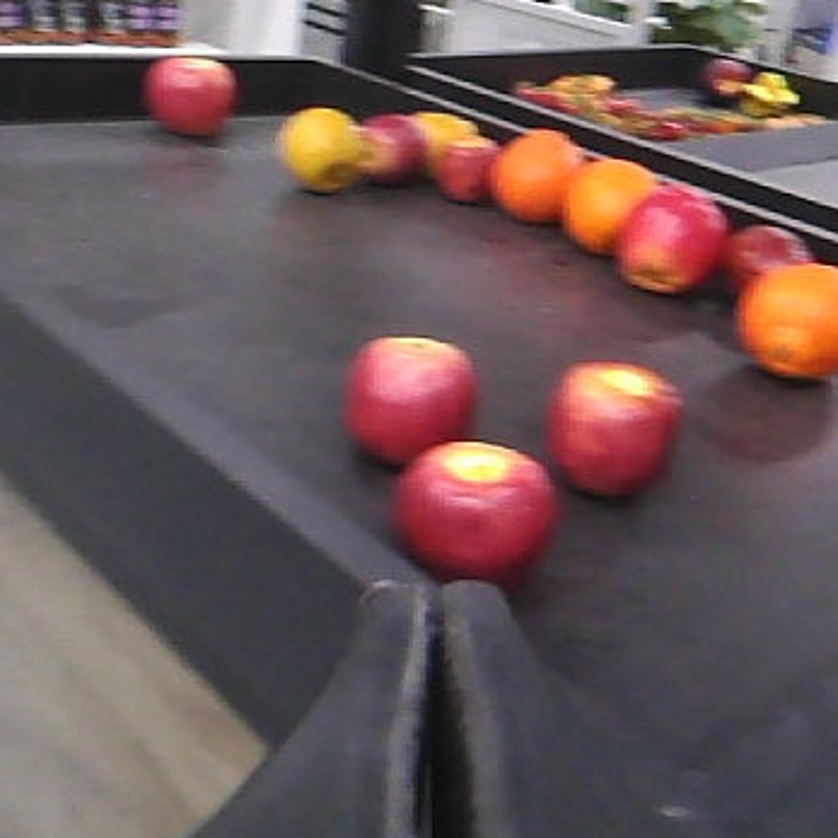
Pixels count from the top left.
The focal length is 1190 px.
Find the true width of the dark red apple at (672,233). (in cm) My estimate is 9.1 cm.
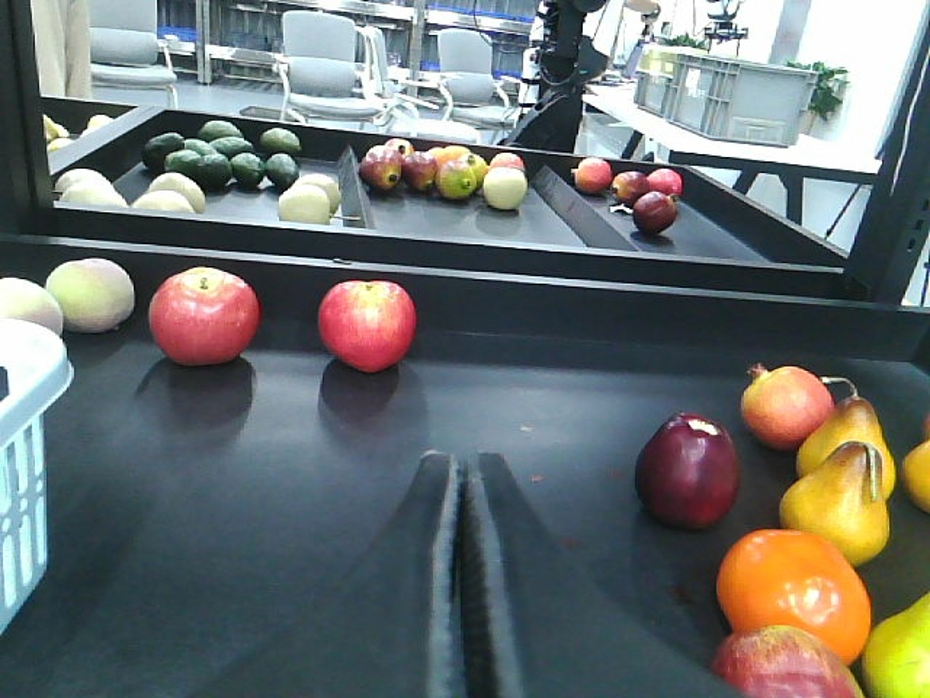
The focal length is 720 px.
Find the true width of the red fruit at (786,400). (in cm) My estimate is 8.1 cm.
